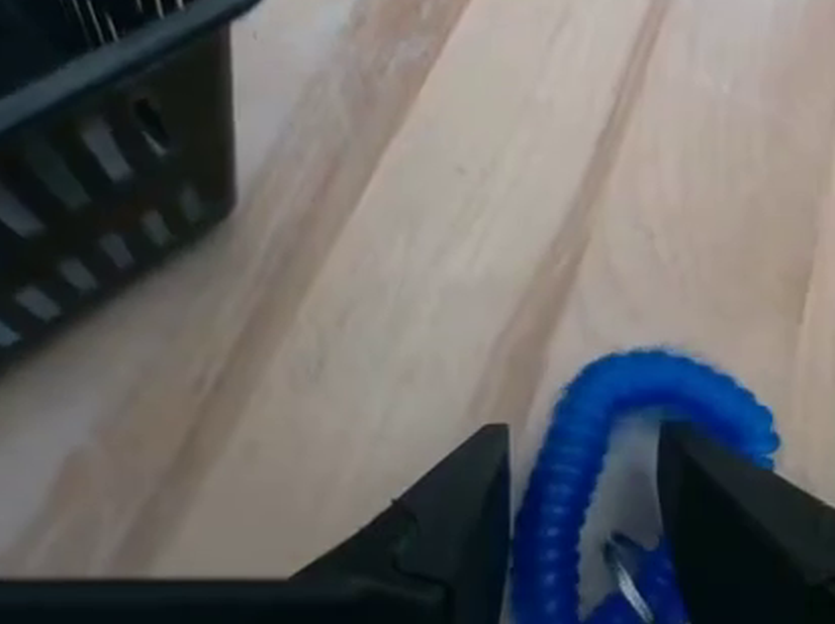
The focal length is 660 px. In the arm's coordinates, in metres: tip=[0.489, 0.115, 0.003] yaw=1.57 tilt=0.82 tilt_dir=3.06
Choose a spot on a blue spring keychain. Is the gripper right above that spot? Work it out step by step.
Blue spring keychain: pixel (625, 499)
Where the gripper would land: (579, 447)
Offset right in the picture ≈ 0.008 m
Offset up in the picture ≈ -0.008 m
Picture right, in the arm's axes = (cos(yaw), sin(yaw)) = (cos(1.57), sin(1.57)) = (0.001, 1.000)
Picture up, in the arm's axes = (-sin(yaw), cos(yaw)) = (-1.000, 0.001)
Move = offset right · picture right + offset up · picture up = 0.008 · (0.001, 1.000) + (-0.008) · (-1.000, 0.001) = (0.008, 0.008) m
Target = tip + move = (0.489, 0.115) + (0.008, 0.008) = (0.497, 0.123) m
Length of the move = √(0.008² + 0.008²) = 0.011 m
Lined up (within 0.02 m)? 0.011 < 0.02, so yes
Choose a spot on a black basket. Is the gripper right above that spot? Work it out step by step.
Black basket: pixel (31, 112)
Where the gripper would land: (579, 447)
Offset right in the picture ≈ -0.070 m
Offset up in the picture ≈ 0.024 m
Picture right, in the arm's axes = (cos(yaw), sin(yaw)) = (cos(1.57), sin(1.57)) = (0.001, 1.000)
Picture up, in the arm's axes = (-sin(yaw), cos(yaw)) = (-1.000, 0.001)
Move = offset right · picture right + offset up · picture up = -0.070 · (0.001, 1.000) + 0.024 · (-1.000, 0.001) = (-0.024, -0.070) m
Target = tip + move = (0.489, 0.115) + (-0.024, -0.070) = (0.465, 0.045) m
Length of the move = √((-0.024)² + (-0.070)²) = 0.074 m
Lined up (within 0.02 m)? 0.074 ≥ 0.02, so no
